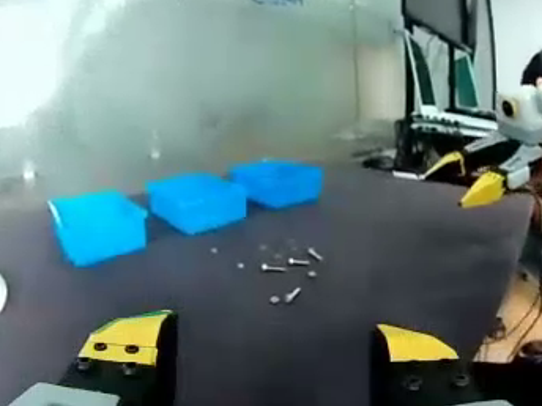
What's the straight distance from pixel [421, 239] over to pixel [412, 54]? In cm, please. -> 65.2
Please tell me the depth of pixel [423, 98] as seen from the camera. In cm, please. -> 90.4
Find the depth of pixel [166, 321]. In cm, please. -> 10.2
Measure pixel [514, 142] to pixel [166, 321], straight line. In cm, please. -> 45.0
